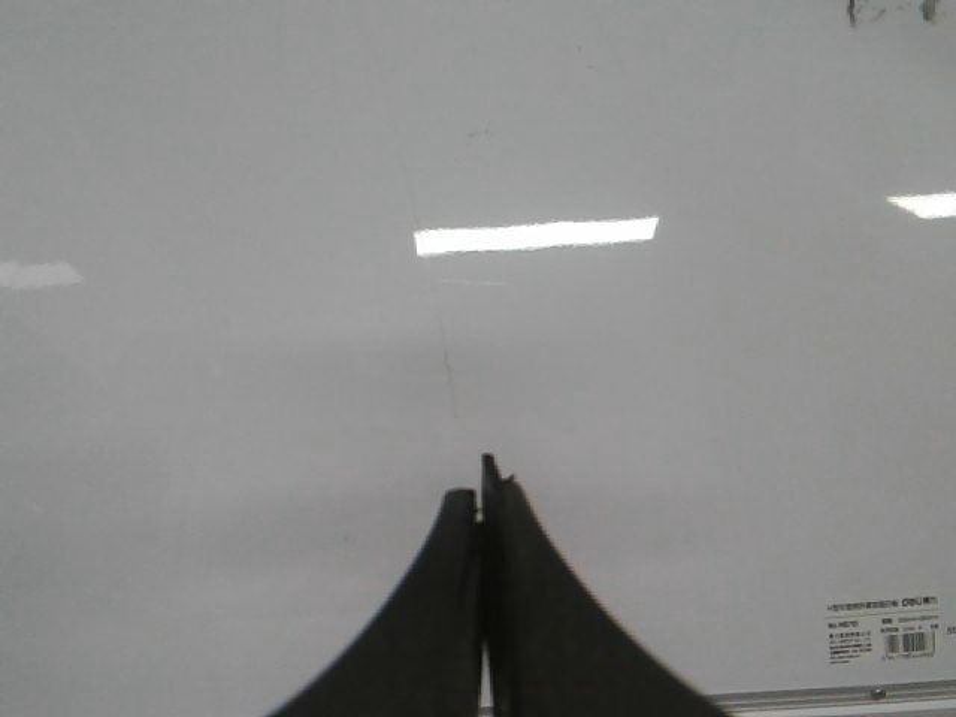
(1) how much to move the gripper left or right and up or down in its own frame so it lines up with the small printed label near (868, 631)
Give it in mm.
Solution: Go 170 millimeters to the right and 163 millimeters down.
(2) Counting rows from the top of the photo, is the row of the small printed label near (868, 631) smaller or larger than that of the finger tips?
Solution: The row number is larger for the small printed label near (868, 631).
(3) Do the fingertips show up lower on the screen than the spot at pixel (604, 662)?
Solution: No.
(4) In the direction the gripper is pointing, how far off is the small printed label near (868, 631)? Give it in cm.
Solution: 16.5 centimeters forward.
